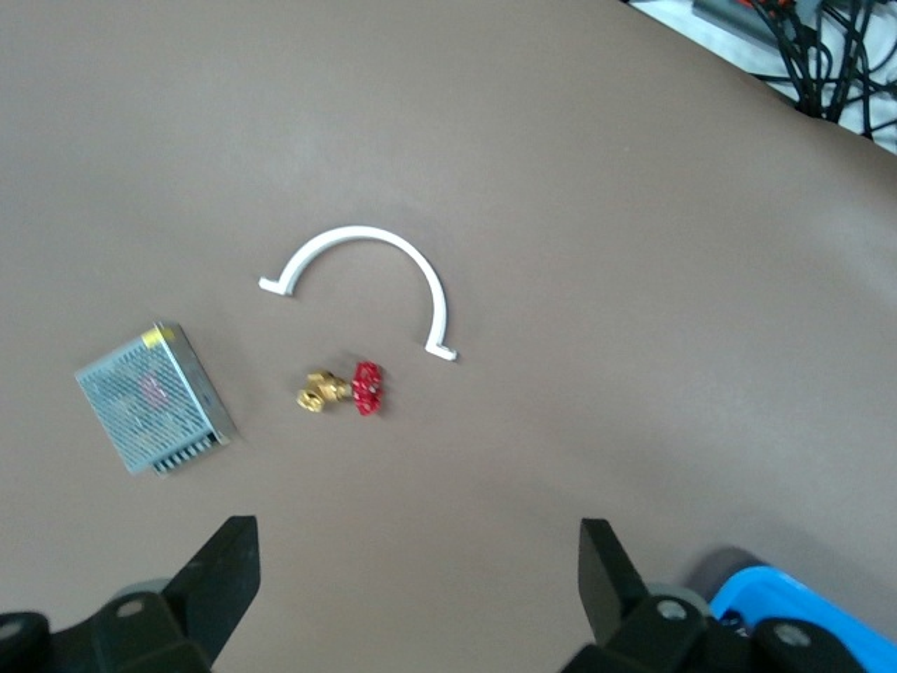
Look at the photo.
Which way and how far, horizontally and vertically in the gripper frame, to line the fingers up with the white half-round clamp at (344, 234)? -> 9.4cm to the left and 13.3cm up
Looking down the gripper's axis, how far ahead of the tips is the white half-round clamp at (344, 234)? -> Approx. 36.6cm
